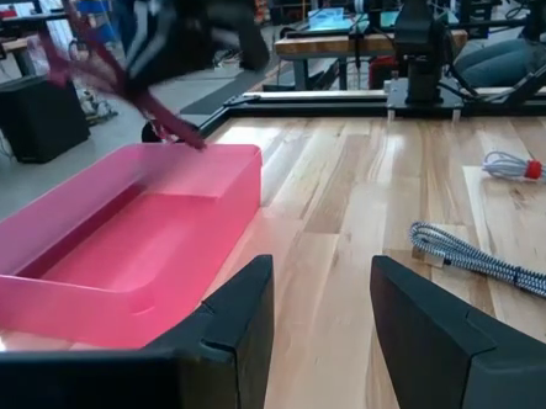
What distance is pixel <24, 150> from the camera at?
3144 mm
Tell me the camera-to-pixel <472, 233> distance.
366 mm
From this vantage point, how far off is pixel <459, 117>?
630 mm
